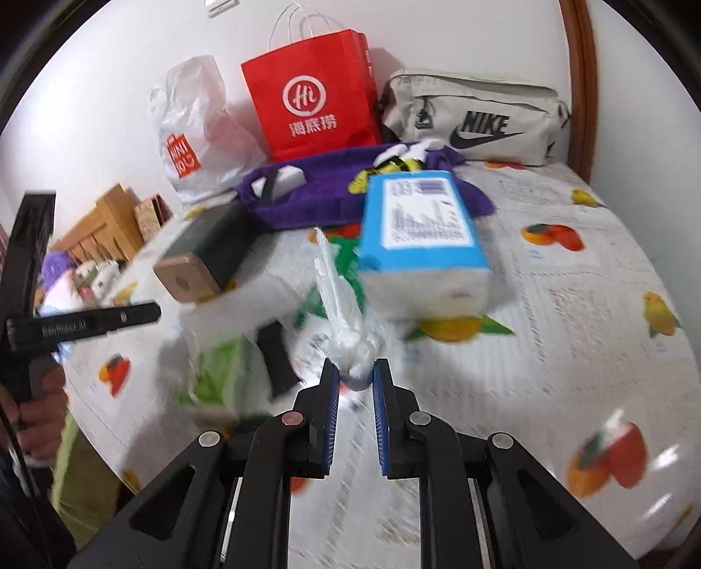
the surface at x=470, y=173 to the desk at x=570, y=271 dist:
25.4cm.
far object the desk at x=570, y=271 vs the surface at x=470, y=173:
The surface at x=470, y=173.
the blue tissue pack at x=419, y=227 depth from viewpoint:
19.3cm.
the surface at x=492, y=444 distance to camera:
6.1cm.
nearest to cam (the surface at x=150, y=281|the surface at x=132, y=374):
The surface at x=132, y=374.
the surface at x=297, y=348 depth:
20.8cm.
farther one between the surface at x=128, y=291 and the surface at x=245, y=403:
The surface at x=128, y=291.
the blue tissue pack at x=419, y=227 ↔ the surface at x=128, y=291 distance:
46.6cm.
